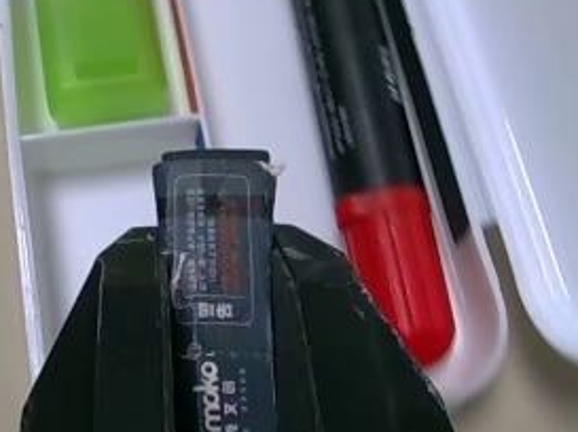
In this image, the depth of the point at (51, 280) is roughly 15.9 centimetres.
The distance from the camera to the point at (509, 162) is 17.1 centimetres.
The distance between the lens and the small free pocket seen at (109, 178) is 16.7 centimetres.
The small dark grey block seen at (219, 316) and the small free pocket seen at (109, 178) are 6.9 centimetres apart.
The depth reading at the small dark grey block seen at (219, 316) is 10.7 centimetres.
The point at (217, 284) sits 10.9 centimetres from the camera.
